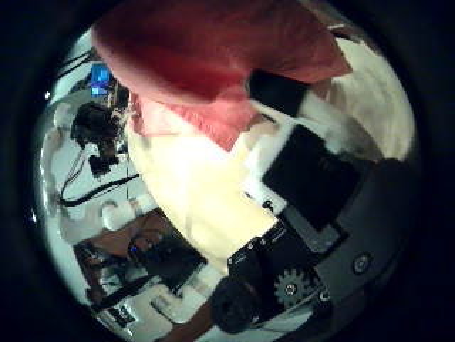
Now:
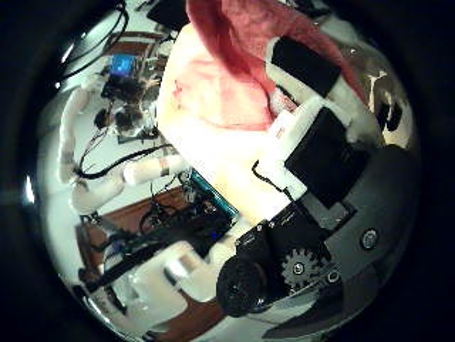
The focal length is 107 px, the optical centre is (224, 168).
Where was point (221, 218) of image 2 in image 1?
[196, 254]
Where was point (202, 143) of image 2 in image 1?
[164, 196]
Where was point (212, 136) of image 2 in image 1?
[171, 194]
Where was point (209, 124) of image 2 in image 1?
[166, 182]
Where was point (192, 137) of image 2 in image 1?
[156, 185]
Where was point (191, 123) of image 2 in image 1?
[152, 171]
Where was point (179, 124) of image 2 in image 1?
[144, 166]
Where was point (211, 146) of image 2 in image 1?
[171, 203]
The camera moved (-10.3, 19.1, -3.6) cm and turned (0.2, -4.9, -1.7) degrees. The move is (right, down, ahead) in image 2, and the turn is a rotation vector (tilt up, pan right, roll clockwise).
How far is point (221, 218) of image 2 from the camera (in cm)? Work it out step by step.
In image 1: (196, 254)
Lens distortion: too large to triangulate
Depth ~ 49.2 cm
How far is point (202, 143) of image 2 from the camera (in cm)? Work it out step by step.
In image 1: (164, 196)
Lens distortion: too large to triangulate
Depth ~ 40.1 cm
